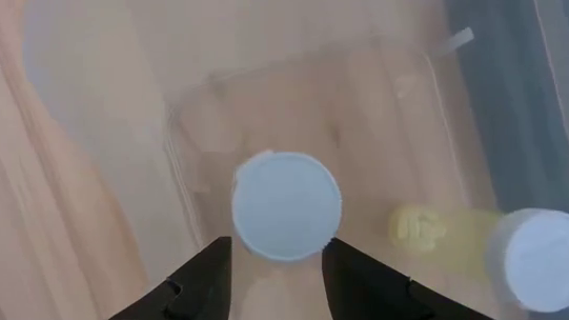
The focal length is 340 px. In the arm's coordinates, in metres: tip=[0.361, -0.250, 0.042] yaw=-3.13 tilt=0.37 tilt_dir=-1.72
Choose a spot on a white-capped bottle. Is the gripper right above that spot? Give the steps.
White-capped bottle: pixel (288, 205)
Where the gripper would land: (282, 248)
Offset right in the image ~ -0.003 m
Offset up in the image ~ 0.015 m
Image right, in the arm's axes = (cos(yaw), sin(yaw)) = (cos(-3.13), sin(-3.13)) = (-1.000, -0.012)
Image up, in the arm's axes = (-sin(yaw), cos(yaw)) = (0.012, -1.000)
Move = offset right * image right + offset up * image up = -0.003 * (-1.000, -0.012) + 0.015 * (0.012, -1.000) = (0.003, -0.015) m
Goal = tip + move = (0.361, -0.250) + (0.003, -0.015) = (0.364, -0.265) m
Distance to move = sqrt(0.003**2 + (-0.015)**2) = 0.015 m
Lined up (within 0.02 m)? 0.015 < 0.02, so yes
